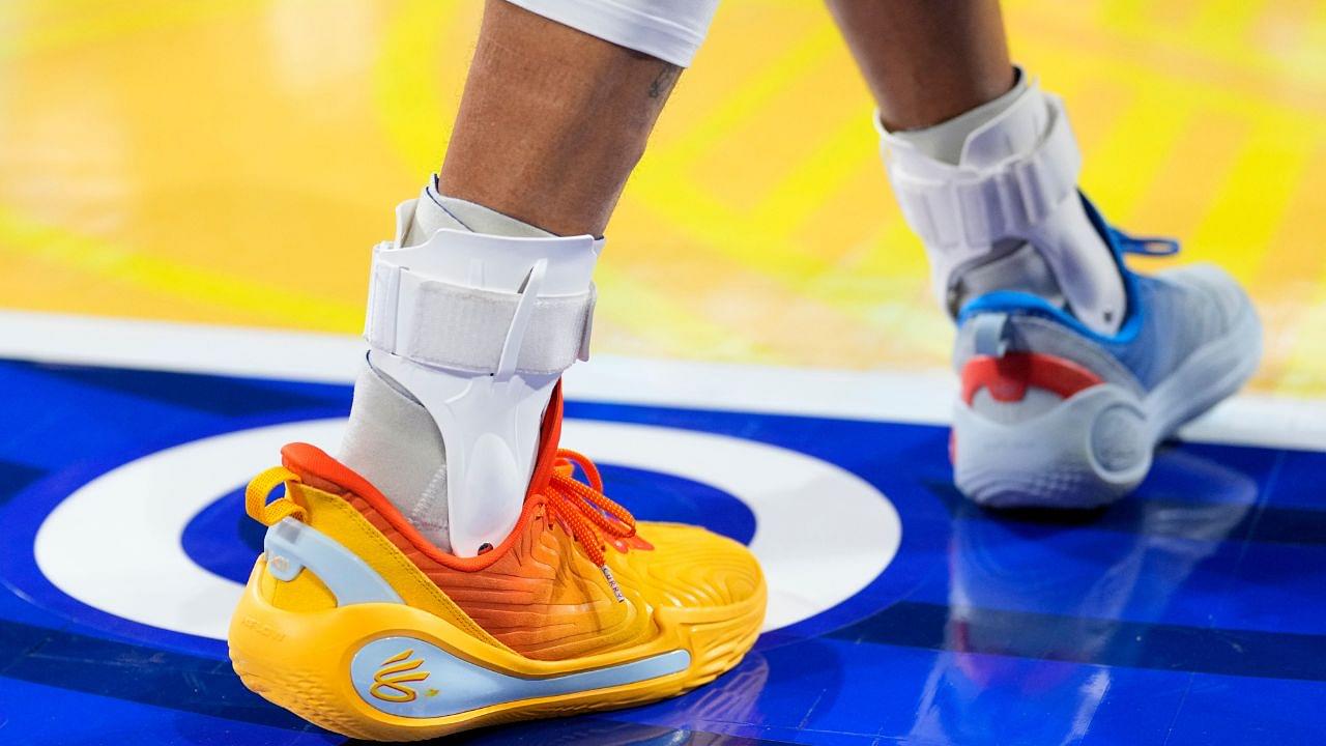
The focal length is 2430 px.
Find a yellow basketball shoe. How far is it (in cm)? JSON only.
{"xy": [484, 609], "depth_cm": 131.0}
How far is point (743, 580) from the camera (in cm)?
142.0
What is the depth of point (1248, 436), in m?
1.798
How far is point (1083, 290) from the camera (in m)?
1.662
